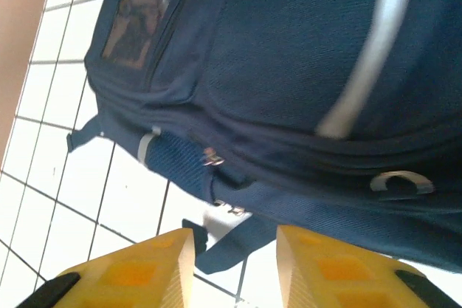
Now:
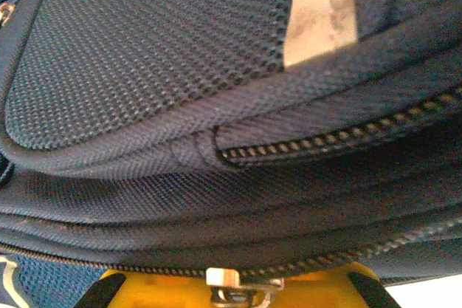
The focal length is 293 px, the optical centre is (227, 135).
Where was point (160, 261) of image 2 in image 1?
on the gripper
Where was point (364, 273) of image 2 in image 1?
on the gripper
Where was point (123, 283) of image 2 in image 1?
on the gripper
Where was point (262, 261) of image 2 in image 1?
on the gripper
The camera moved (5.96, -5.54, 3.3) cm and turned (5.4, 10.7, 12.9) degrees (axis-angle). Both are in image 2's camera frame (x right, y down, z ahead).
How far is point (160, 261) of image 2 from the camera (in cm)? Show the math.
In image 1: it moves with the camera, so can't triangulate
Depth ≈ 6.9 cm
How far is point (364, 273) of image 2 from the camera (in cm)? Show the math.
In image 1: it moves with the camera, so can't triangulate
Depth ≈ 6.4 cm
